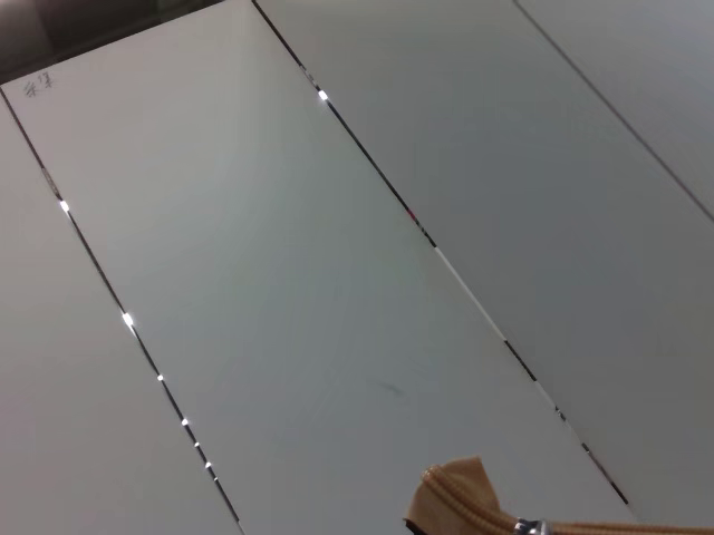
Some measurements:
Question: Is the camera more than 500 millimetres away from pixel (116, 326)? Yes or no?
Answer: Yes.

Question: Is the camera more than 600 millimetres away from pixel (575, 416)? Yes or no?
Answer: Yes.

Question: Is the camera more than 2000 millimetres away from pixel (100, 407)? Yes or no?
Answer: No.

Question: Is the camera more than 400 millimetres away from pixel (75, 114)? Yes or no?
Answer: Yes.

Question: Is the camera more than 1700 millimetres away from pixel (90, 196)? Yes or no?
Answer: No.

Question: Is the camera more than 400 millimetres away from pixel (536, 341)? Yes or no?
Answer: Yes.

